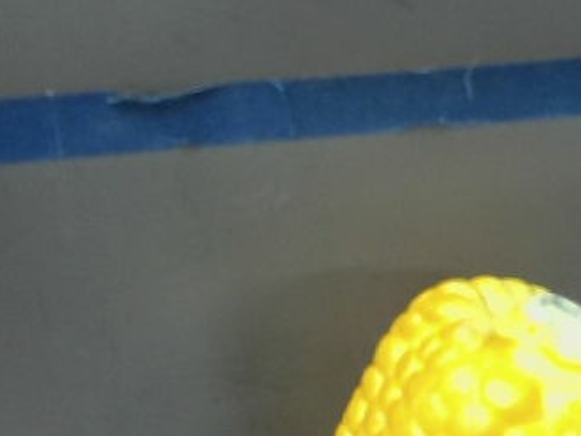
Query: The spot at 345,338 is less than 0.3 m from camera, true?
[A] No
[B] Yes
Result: B
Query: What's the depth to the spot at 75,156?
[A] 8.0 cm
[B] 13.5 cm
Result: B
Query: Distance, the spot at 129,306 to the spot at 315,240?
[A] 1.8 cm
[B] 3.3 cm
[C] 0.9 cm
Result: B
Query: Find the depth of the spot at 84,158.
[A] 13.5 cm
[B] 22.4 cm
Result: A
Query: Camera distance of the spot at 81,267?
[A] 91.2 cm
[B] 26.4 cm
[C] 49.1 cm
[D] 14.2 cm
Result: D
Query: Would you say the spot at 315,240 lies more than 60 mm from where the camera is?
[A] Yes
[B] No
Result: A
